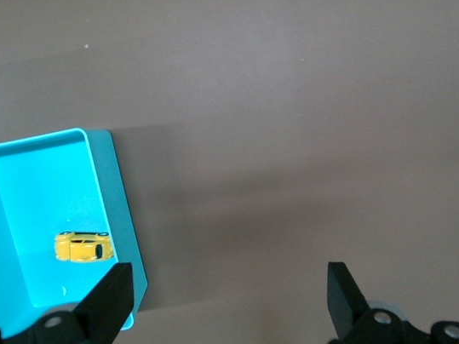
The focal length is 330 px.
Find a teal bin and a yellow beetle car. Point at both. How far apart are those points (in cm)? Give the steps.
Teal bin: at (48, 186), depth: about 59.0 cm
Yellow beetle car: at (76, 246), depth: about 56.1 cm
Offset in the image plane: about 12.0 cm
Depth offset = 59.0 - 56.1 = 2.9 cm
Total distance = sqrt(offset in the image plane^2 + depth offset^2) = sqrt(12.0^2 + 2.9^2) = 12.3 cm
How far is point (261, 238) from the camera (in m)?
0.597
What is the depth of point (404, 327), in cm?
10.0
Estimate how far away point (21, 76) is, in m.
0.560
